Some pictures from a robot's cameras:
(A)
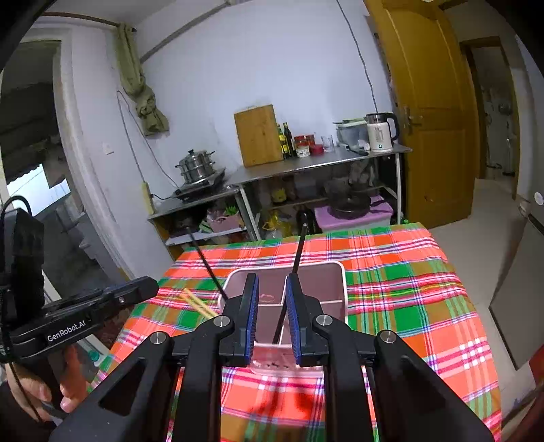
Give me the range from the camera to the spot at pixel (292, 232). ~181.2 centimetres
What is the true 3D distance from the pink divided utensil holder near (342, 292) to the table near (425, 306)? ~19.0 centimetres
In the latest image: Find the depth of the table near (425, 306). ~26.1 centimetres
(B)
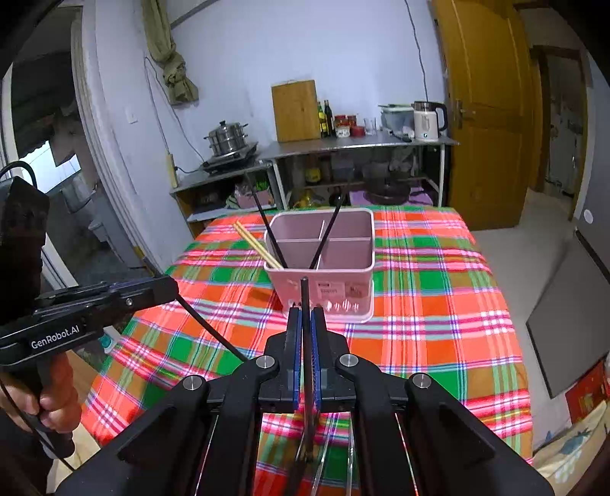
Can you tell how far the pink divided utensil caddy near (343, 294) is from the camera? ~31.8 centimetres
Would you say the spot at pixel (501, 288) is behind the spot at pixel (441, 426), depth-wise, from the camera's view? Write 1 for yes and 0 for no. 1
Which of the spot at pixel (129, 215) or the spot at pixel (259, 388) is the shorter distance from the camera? the spot at pixel (259, 388)
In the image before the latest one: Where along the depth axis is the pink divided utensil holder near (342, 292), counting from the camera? ~22.2 centimetres
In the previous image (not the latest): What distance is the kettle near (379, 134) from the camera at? ~102.7 centimetres
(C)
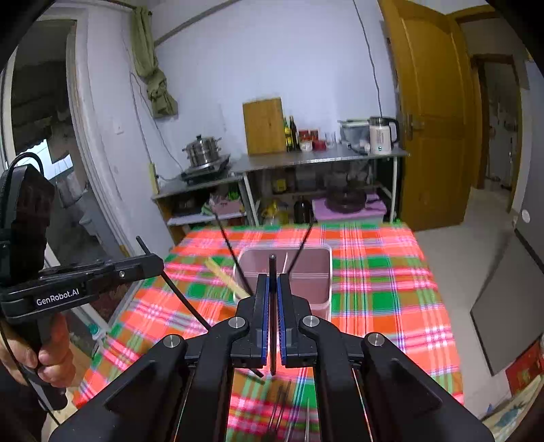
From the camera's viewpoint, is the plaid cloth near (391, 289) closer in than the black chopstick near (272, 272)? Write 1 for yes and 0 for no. 0
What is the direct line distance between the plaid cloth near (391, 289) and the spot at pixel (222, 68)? ~182.4 centimetres
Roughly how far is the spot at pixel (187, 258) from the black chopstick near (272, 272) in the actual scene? ~55.8 centimetres
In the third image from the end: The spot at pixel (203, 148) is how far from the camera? ~159.7 centimetres
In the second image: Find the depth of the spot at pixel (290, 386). ~7.0 centimetres
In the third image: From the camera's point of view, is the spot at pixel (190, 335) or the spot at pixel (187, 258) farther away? the spot at pixel (187, 258)
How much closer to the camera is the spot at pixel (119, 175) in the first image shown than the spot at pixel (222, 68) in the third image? 18.4 centimetres
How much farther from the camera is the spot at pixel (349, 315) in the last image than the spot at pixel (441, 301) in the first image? 10.0 centimetres
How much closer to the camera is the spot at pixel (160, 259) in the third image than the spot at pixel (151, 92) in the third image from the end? 111.5 centimetres
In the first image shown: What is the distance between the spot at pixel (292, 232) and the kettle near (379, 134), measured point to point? ~108.0 centimetres
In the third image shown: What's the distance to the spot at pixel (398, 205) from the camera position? ~143.2 centimetres
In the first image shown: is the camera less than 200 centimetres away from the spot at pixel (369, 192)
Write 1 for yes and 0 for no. 1
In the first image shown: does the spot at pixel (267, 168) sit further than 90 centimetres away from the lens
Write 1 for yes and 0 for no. 1
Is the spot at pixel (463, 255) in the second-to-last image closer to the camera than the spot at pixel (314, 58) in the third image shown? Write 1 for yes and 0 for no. 1
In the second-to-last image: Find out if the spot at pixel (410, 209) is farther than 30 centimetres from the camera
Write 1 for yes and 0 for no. 1
